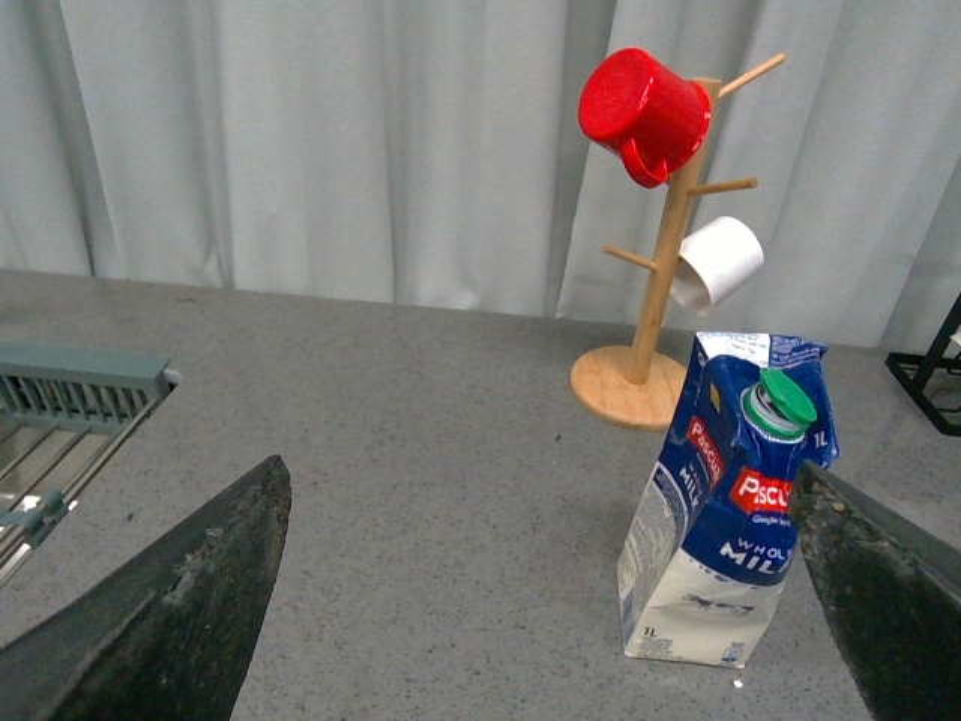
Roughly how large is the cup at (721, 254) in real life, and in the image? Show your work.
Real size ~ 8.9 cm
Endpoints: (673, 298), (749, 229)
Size in the image = sqrt((749 - 673)**2 + (298 - 229)**2) = 103 px
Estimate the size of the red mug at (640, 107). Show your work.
Real size ~ 9.2 cm
Endpoints: (598, 68), (691, 155)
Size in the image = sqrt((691 - 598)**2 + (155 - 68)**2) = 127 px
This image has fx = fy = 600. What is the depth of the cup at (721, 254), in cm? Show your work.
Depth = focal length * real size / size in the image = 600 * 8.9 / 103 = 51.8 cm
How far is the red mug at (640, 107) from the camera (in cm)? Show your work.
Depth = focal length * real size / size in the image = 600 * 9.2 / 127 = 43.5 cm
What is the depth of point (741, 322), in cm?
71.8
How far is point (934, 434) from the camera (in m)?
0.58
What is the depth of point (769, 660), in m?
0.37
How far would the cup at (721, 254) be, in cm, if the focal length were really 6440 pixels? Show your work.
Depth = focal length * real size / size in the image = 6440 * 8.9 / 103 = 556.5 cm
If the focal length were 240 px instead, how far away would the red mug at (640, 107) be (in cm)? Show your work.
Depth = focal length * real size / size in the image = 240 * 9.2 / 127 = 17.4 cm
